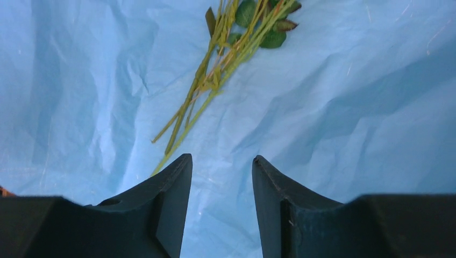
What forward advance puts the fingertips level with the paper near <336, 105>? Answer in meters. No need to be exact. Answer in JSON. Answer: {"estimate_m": 0.13}
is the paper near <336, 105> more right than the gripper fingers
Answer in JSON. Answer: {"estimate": true}
